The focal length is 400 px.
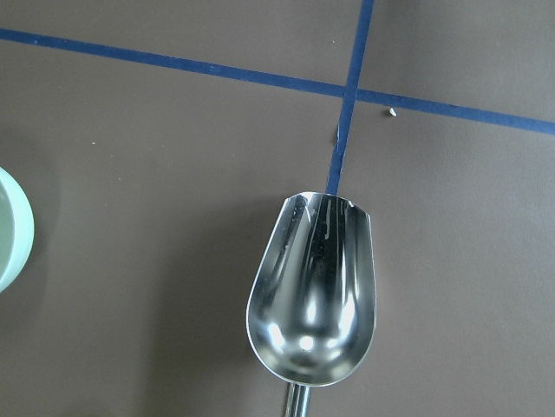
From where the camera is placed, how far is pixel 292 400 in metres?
0.34

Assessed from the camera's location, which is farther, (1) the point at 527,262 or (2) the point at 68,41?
(2) the point at 68,41

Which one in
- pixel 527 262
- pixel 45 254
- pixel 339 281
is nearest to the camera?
pixel 339 281

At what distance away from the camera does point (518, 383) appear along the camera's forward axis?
0.33m

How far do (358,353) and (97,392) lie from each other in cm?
22.8

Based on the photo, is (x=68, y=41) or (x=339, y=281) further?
(x=68, y=41)

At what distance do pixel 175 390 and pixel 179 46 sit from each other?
29.9cm

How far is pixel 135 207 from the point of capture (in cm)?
35.1

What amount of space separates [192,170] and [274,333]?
6.05 inches

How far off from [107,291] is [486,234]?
1.070 feet

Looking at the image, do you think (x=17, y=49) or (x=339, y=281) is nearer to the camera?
(x=339, y=281)

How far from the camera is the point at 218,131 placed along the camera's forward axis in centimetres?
34.9

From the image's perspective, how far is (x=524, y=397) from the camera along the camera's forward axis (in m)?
0.33

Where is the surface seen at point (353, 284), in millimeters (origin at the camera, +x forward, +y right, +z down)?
(309, 58, 59)

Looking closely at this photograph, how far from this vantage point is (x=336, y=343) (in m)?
0.30

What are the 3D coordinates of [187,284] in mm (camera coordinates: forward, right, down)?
(346, -78, 67)

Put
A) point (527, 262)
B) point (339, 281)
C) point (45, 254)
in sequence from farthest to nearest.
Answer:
point (45, 254) > point (527, 262) > point (339, 281)

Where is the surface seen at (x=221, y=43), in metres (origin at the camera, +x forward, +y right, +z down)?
(0.352, -0.050, -0.144)

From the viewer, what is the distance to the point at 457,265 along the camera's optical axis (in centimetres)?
33.5

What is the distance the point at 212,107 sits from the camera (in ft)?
1.15

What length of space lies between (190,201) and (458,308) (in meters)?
0.24

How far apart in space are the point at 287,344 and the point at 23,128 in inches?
11.73

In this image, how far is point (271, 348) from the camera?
29.6 centimetres
